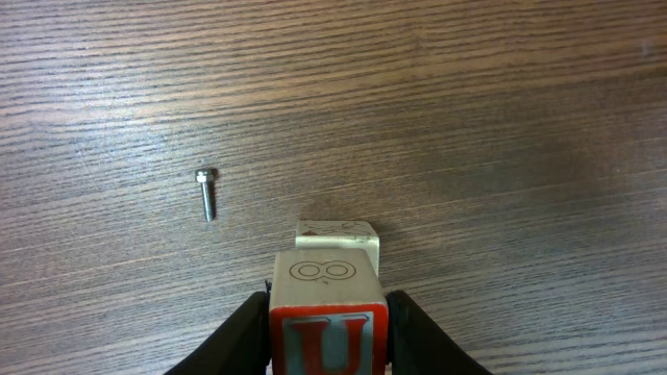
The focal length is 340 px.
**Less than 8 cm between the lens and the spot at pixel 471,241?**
no

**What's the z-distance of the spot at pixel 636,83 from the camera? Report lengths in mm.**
154 mm

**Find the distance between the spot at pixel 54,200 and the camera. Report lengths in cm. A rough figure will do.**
14 cm

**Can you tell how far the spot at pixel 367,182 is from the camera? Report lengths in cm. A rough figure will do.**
15 cm

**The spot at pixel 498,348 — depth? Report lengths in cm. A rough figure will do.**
16 cm

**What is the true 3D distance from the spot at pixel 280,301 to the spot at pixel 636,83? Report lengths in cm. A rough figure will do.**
18 cm

